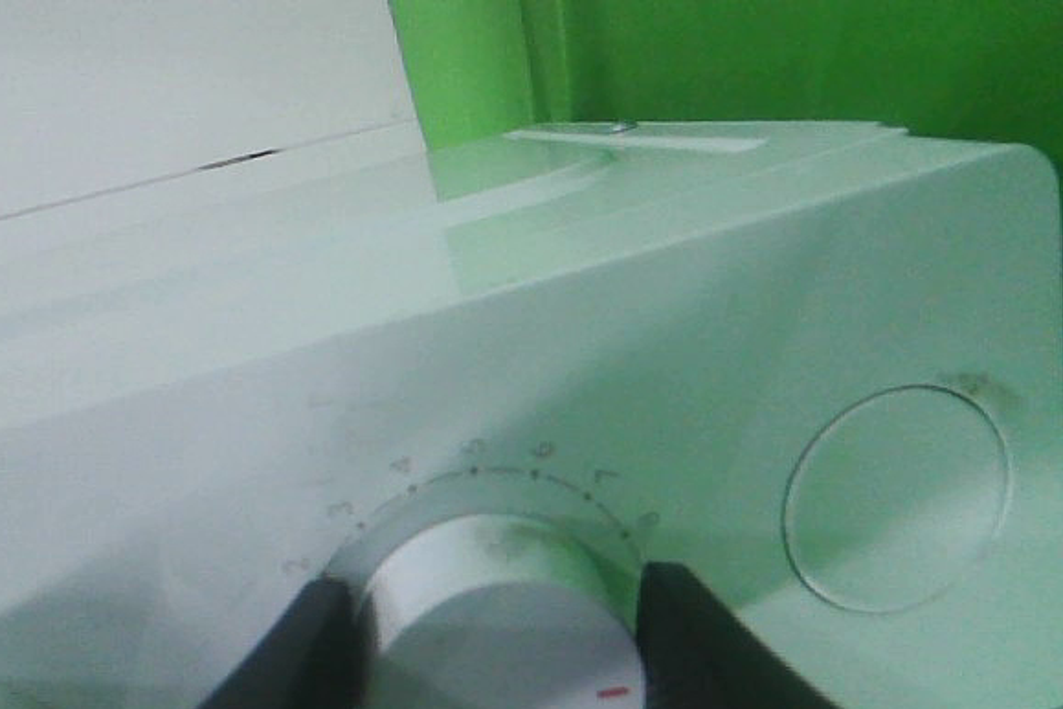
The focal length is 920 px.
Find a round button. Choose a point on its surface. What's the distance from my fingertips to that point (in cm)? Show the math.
Where the fingertips would meet: at (479, 644), depth: about 12.0 cm
Round button: at (896, 496), depth: about 13.0 cm
Forward = object depth - fingertip depth = 13.0 - 12.0 = 1.0 cm
Right of the fingertips: about 5.9 cm
Down from the fingertips: about -1.9 cm
Distance = sqrt(forward^2 + right^2 + down^2) = sqrt(1.0^2 + 5.9^2 + (-1.9)^2) = 6.3 cm
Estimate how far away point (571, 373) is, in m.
0.116
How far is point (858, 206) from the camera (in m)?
0.118
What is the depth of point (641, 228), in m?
0.128
